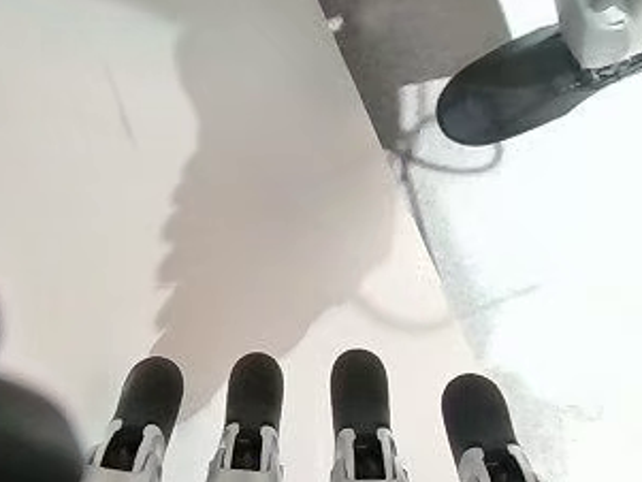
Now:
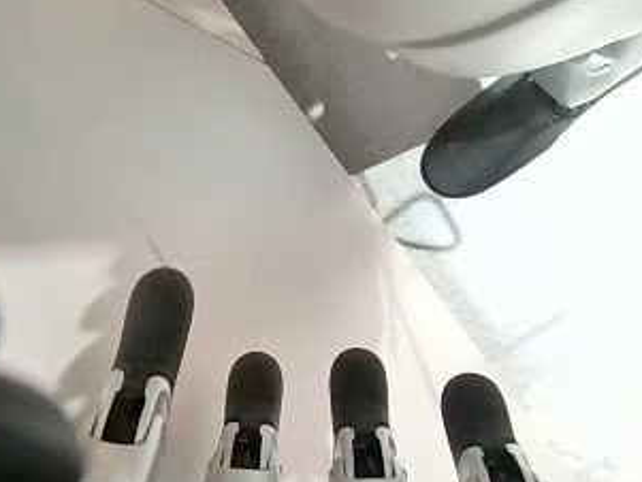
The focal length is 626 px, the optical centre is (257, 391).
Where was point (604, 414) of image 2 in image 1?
[558, 391]
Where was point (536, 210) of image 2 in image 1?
[541, 177]
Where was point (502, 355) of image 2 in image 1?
[474, 313]
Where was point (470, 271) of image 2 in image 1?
[466, 222]
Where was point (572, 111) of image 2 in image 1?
[594, 80]
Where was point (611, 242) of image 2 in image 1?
[604, 223]
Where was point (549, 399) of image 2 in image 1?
[510, 367]
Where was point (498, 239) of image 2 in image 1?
[497, 199]
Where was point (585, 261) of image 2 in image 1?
[576, 238]
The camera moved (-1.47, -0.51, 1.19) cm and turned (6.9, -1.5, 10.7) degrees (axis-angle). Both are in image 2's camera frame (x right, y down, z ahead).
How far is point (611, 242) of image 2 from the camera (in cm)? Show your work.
Same point in image 1: (604, 223)
Lens distortion: small
With the camera's turn undone = (604, 223) rotated by (-6.9, 1.5, -10.7) degrees = (585, 238)
Parallax in x = 585 - 611 = -26 px
Pixels from centre = 585 - 257 = 328 px
Depth = (focal length * move right - pixels from centre * move ahead) / parallax = (626 * (-1.47) - 328 * 1.19) / (-26) = (-920.22 - 390.32) / (-26) = -1310.54 / (-26) = 50.4 cm
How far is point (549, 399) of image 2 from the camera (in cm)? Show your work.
Same point in image 1: (510, 367)
Lens distortion: small
With the camera's turn undone = (510, 367) rotated by (-6.9, 1.5, -10.7) degrees = (527, 394)
Parallax in x = 527 - 549 = -22 px
Pixels from centre = 527 - 257 = 270 px
Depth = (focal length * move right - pixels from centre * move ahead) / parallax = (626 * (-1.47) - 270 * 1.19) / (-22) = (-920.22 - 321.3) / (-22) = -1241.52 / (-22) = 56.4 cm
